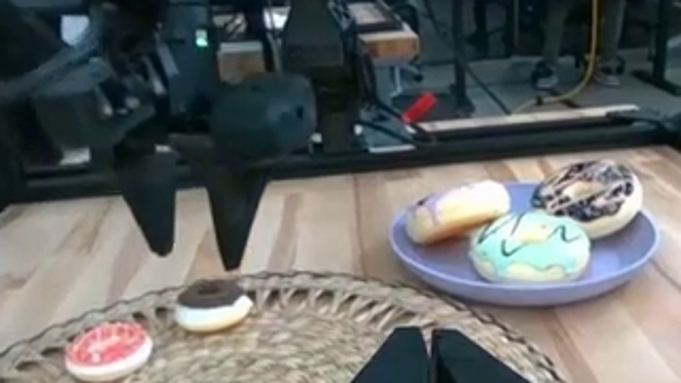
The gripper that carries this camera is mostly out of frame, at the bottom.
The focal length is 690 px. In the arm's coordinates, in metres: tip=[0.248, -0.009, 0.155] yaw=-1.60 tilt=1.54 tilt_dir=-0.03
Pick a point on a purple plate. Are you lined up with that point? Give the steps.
Purple plate: at (622, 265)
Spot straight below the gripper: below the picture
Gap right in the picture ≈ 0.147 m
Gap up in the picture ≈ 0.346 m
Picture right, in the arm's axes = (cos(yaw), sin(yaw)) = (cos(-1.60), sin(-1.60)) = (-0.029, -1.000)
Picture up, in the arm's axes = (-sin(yaw), cos(yaw)) = (1.000, -0.029)
Move = gap right × picture right + gap up × picture up = 0.147 × (-0.029, -1.000) + 0.346 × (1.000, -0.029) = (0.342, -0.157) m
Goal = tip + move = (0.248, -0.009) + (0.342, -0.157) = (0.590, -0.166) m
Distance to move = √(0.342² + (-0.157)²) = 0.376 m
Lined up (within 0.02 m)? 0.376 ≥ 0.02, so no
